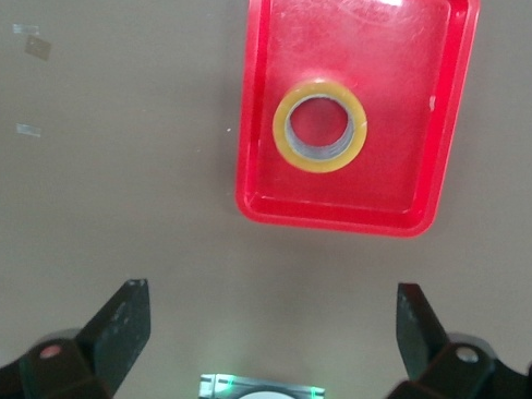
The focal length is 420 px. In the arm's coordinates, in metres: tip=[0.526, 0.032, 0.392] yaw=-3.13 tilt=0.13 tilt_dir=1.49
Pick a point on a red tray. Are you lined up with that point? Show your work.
Red tray: at (375, 34)
Spot straight below the gripper: (296, 111)
Offset right in the image ≈ 0.098 m
Offset up in the image ≈ 0.097 m
Image right, in the arm's axes = (cos(yaw), sin(yaw)) = (cos(-3.13), sin(-3.13)) = (-1.000, -0.012)
Image up, in the arm's axes = (-sin(yaw), cos(yaw)) = (0.012, -1.000)
Move = offset right · image right + offset up · image up = 0.098 · (-1.000, -0.012) + 0.097 · (0.012, -1.000) = (-0.097, -0.098) m
Goal = tip + move = (0.526, 0.032) + (-0.097, -0.098) = (0.429, -0.066) m
Length of the move = √((-0.097)² + (-0.098)²) = 0.138 m
Lined up (within 0.02 m)? 0.138 ≥ 0.02, so no
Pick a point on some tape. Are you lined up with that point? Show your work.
Tape: at (319, 159)
Spot straight below the gripper: (296, 111)
Offset right in the image ≈ 0.028 m
Offset up in the image ≈ -0.051 m
Image right, in the arm's axes = (cos(yaw), sin(yaw)) = (cos(-3.13), sin(-3.13)) = (-1.000, -0.012)
Image up, in the arm's axes = (-sin(yaw), cos(yaw)) = (0.012, -1.000)
Move = offset right · image right + offset up · image up = 0.028 · (-1.000, -0.012) + (-0.051) · (0.012, -1.000) = (-0.029, 0.051) m
Goal = tip + move = (0.526, 0.032) + (-0.029, 0.051) = (0.497, 0.083) m
Length of the move = √((-0.029)² + 0.051²) = 0.059 m
Lined up (within 0.02 m)? 0.059 ≥ 0.02, so no
